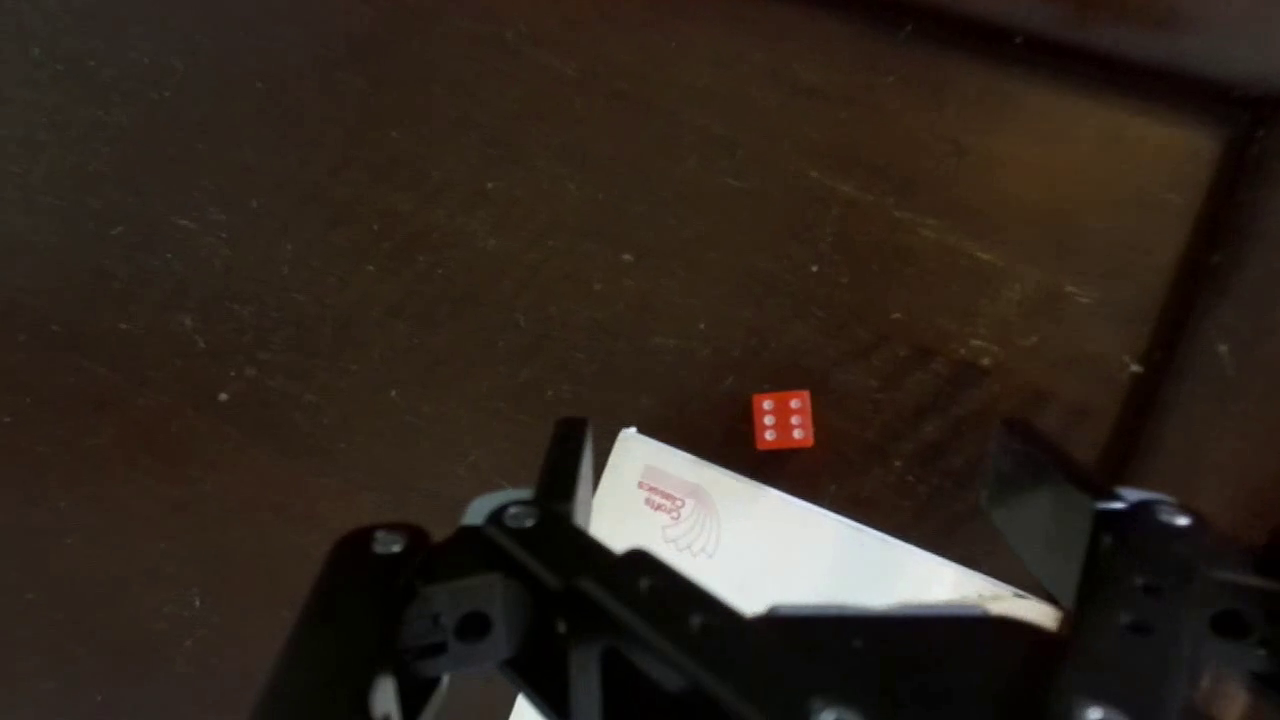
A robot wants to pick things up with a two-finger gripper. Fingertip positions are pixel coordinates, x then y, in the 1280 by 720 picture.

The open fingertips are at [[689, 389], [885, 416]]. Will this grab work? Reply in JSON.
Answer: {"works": true}

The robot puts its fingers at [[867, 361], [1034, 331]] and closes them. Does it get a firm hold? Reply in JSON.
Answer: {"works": false, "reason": "misses"}

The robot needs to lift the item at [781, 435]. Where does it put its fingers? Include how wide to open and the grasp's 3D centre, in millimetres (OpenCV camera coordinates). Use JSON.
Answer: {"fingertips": [[719, 419], [848, 416]], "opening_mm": 35, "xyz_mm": [38, 15, 204]}

